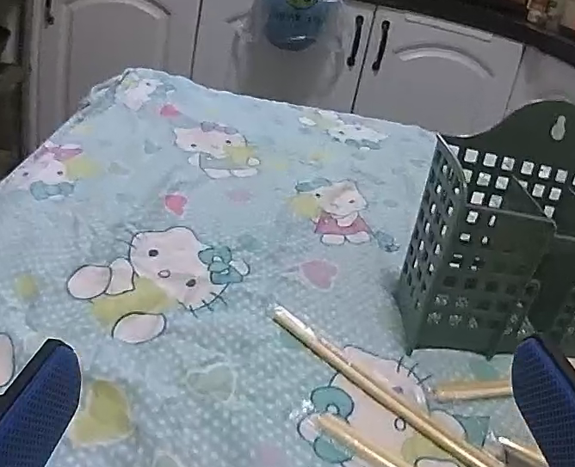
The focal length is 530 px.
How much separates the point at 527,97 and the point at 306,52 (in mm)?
565

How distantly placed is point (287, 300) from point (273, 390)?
8.1cm

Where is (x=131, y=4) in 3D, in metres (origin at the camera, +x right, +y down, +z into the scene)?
(-0.369, -0.534, 1.127)

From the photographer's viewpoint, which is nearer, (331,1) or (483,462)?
(483,462)

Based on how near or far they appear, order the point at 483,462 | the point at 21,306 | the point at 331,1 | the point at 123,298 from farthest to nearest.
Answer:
the point at 331,1 → the point at 123,298 → the point at 21,306 → the point at 483,462

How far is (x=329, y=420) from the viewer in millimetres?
261

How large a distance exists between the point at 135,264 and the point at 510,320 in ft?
0.811

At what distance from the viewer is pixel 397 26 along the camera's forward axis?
3.869 ft

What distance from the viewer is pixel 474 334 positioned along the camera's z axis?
1.060 feet

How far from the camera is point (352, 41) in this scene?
3.922 ft

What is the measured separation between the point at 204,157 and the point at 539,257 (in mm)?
332

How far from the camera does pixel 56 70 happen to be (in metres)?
1.195

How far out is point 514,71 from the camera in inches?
48.62

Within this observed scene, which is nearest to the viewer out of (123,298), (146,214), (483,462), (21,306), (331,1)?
(483,462)

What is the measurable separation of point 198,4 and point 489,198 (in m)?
1.002

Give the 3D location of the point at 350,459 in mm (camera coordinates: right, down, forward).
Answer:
(31, 112, 244)

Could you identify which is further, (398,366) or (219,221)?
(219,221)

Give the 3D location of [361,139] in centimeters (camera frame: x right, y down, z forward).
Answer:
(9.2, -11.5, 64.4)

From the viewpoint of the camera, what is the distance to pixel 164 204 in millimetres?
419

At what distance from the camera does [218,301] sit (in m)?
0.329

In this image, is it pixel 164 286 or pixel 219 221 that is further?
pixel 219 221

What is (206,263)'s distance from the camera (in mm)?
361

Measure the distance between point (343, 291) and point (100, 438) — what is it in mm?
197
